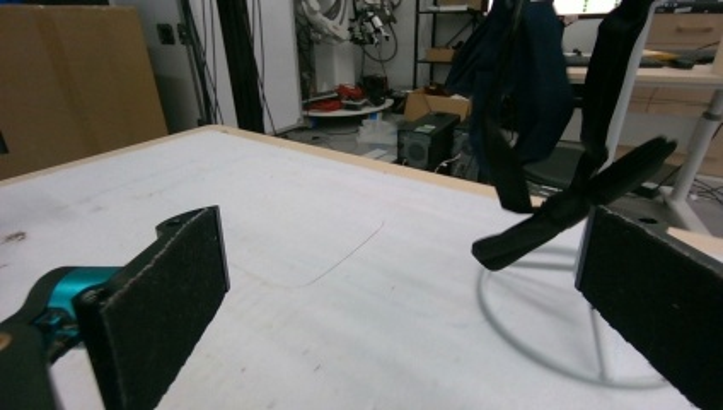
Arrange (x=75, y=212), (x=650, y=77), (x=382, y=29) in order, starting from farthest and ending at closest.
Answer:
(x=382, y=29)
(x=650, y=77)
(x=75, y=212)

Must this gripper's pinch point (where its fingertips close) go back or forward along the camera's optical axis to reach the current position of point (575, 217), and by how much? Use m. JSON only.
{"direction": "forward", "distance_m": 0.072}

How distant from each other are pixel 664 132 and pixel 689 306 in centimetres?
196.7

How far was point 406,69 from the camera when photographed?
11.200 feet

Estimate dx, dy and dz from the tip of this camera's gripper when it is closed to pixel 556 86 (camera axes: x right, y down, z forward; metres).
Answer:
(0.083, -0.062, 0.062)

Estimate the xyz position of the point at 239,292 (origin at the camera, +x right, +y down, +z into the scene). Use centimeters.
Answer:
(-9.5, 6.9, 28.6)

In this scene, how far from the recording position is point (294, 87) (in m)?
2.557

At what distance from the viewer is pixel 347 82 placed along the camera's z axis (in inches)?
125.88

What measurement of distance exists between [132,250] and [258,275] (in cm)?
13.5

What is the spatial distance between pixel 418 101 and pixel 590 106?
8.541 ft

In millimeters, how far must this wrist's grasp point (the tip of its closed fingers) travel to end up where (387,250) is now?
223

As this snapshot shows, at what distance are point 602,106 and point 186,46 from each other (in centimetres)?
225.8

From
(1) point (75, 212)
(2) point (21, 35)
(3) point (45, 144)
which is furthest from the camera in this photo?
(3) point (45, 144)

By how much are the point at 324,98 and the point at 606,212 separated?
3.062m

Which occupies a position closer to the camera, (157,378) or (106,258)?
(157,378)

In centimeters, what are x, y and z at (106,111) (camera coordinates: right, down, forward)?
(-118.2, -42.6, 170.1)

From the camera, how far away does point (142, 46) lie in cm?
175.7

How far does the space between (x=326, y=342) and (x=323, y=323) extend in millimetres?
16

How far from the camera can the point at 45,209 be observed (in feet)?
1.378

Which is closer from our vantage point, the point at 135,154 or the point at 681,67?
the point at 135,154

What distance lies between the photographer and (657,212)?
1626 mm

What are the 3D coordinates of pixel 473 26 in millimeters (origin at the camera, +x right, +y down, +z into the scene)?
(910, -1456, 3028)

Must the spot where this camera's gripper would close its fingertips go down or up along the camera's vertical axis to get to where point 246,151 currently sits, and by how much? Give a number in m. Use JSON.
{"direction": "up", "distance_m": 0.089}

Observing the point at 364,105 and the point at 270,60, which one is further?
the point at 364,105

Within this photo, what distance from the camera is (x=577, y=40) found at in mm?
2283

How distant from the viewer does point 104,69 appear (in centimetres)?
165.2

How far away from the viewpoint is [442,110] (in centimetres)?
253.3
